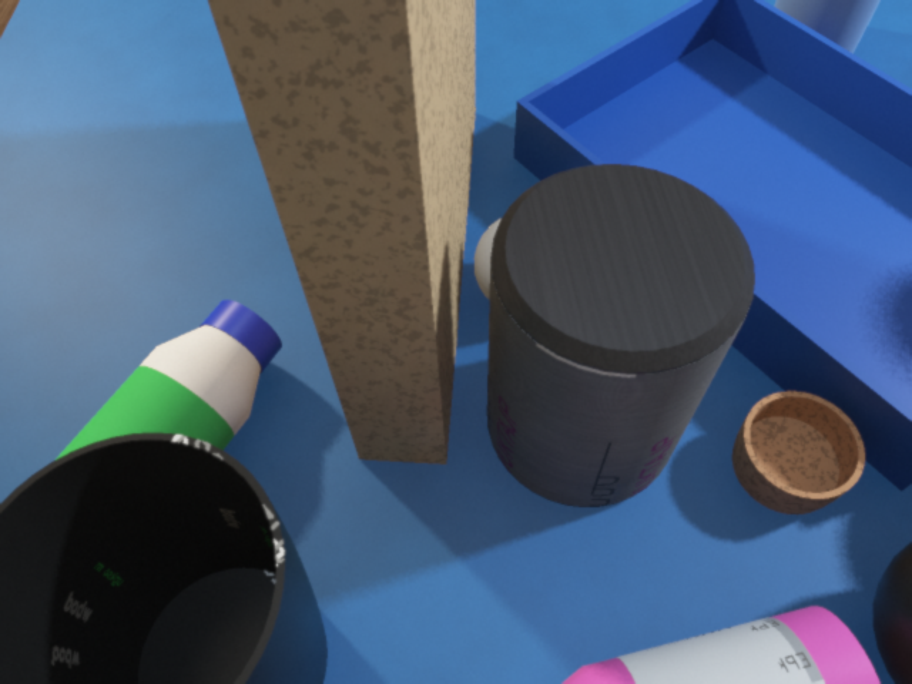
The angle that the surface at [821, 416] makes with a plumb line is 2°.
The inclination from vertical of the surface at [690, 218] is 90°.
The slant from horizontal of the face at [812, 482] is 0°.
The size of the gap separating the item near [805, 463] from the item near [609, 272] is 0.8 in.
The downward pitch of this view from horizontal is 58°.
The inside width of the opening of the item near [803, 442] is 1.5 in.
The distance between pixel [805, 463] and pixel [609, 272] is 5.4 in.
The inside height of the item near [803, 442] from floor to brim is 0.6 in.
